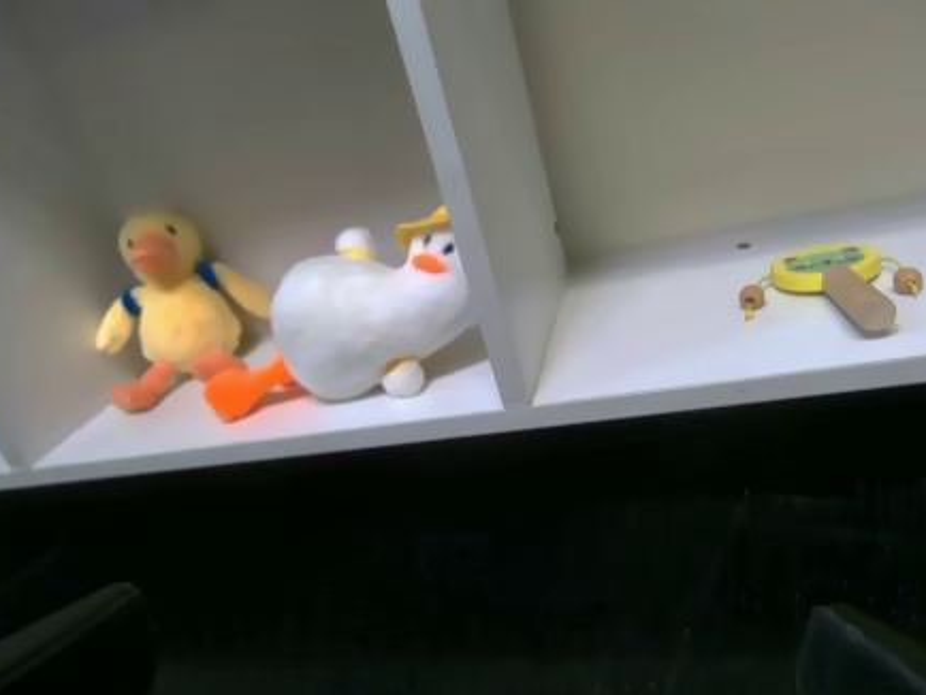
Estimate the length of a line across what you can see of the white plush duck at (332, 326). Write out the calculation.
Actual span ≈ 7.4 cm
Edge pixels: (316, 258), (350, 397)
Span in pixels = √((350 − 316)² + (397 − 258)²) = 143 px
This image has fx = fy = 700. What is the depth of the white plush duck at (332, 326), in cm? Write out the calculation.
Distance = focal length × actual span ÷ span in pixels = 700 × 7.4 ÷ 143 = 36.2 cm
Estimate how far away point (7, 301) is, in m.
0.414
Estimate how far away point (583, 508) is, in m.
0.386
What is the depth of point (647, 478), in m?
0.394
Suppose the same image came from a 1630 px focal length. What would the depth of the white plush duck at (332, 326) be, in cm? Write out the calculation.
Distance = focal length × actual span ÷ span in pixels = 1630 × 7.4 ÷ 143 = 84.3 cm
